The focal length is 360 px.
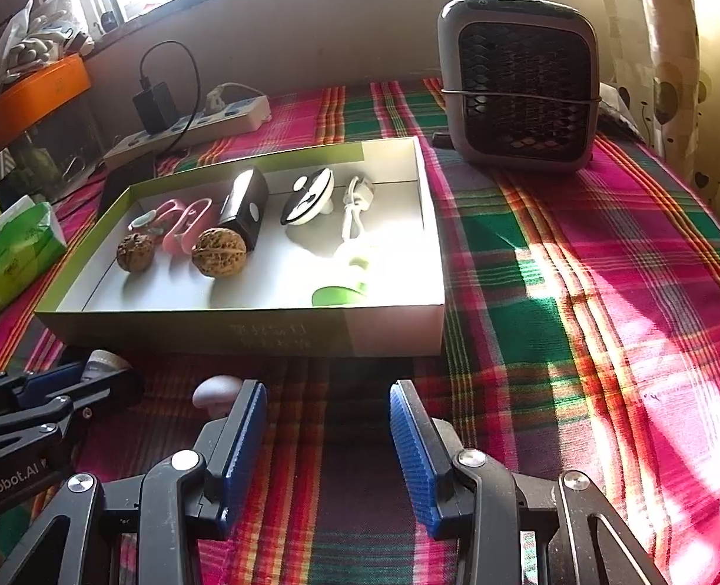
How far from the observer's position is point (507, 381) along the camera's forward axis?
0.140 m

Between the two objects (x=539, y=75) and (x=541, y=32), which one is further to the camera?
(x=539, y=75)

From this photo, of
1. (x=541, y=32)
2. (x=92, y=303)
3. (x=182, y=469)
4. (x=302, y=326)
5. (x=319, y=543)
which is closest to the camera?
(x=182, y=469)

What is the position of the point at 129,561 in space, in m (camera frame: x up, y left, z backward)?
(-0.115, 0.094, -0.097)

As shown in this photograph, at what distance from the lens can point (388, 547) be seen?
10.4 centimetres

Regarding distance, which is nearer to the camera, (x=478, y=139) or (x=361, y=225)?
(x=361, y=225)

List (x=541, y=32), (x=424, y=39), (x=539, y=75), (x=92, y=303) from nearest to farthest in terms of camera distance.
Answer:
1. (x=541, y=32)
2. (x=539, y=75)
3. (x=92, y=303)
4. (x=424, y=39)

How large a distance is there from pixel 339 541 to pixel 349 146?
0.226 meters

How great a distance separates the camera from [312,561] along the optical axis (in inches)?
4.01

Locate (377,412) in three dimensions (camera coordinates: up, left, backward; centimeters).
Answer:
(-4.8, -0.7, -14.1)

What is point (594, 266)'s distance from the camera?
0.584 ft

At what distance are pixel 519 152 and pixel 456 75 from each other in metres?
0.071

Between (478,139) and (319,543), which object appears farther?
(478,139)

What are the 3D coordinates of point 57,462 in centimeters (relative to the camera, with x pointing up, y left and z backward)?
(-5.5, 9.6, -7.6)

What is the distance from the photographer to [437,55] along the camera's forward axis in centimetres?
46.0

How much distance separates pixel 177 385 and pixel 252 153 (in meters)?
0.250

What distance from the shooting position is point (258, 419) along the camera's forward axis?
0.100 metres

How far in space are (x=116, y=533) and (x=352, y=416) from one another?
10.1cm

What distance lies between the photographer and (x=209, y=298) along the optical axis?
0.198 metres

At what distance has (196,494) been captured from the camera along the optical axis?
0.216 ft

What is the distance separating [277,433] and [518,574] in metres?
0.114

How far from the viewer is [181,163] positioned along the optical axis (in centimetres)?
36.0
